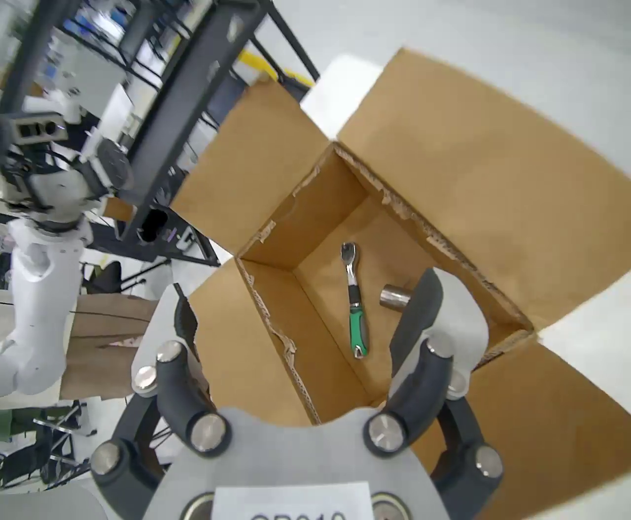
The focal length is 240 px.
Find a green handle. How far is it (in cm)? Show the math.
Pixel: (358, 322)
Endpoints: (356, 307), (360, 358)
Size in the image = √((360 - 356)² + (358 - 307)²) = 51 px
Real size ≈ 8.1 cm
Depth = focal length · real size / size in the image = 240 · 8.1 / 51 = 38.1 cm
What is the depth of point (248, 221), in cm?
37.2
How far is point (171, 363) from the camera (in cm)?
7.4
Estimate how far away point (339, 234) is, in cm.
46.8
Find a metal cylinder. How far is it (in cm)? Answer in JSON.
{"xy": [395, 298], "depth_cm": 35.6}
